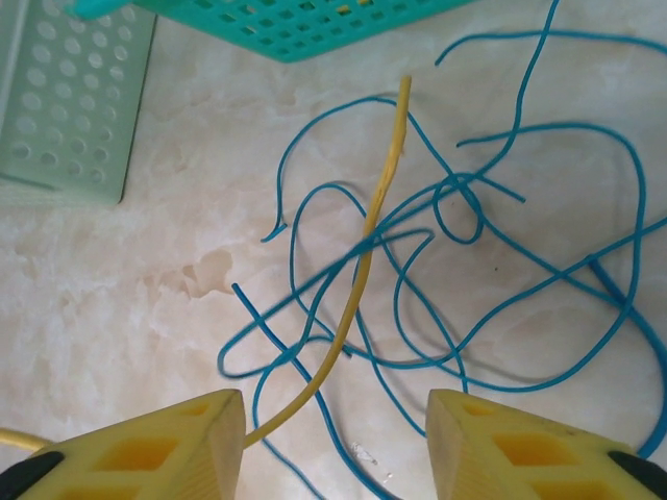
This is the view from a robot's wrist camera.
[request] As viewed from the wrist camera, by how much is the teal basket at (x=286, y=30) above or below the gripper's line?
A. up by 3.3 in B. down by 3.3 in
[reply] A
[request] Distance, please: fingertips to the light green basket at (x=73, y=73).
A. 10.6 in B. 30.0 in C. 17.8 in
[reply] A
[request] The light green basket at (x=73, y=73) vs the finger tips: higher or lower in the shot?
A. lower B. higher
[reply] B
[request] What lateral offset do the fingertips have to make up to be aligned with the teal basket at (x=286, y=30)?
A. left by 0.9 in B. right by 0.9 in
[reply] A
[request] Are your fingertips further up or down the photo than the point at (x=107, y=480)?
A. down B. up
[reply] B
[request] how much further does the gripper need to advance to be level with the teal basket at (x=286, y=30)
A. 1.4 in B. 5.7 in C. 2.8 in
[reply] B
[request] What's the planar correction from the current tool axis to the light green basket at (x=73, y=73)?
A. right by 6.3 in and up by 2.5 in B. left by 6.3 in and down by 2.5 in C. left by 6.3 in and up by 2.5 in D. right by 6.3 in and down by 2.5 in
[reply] C
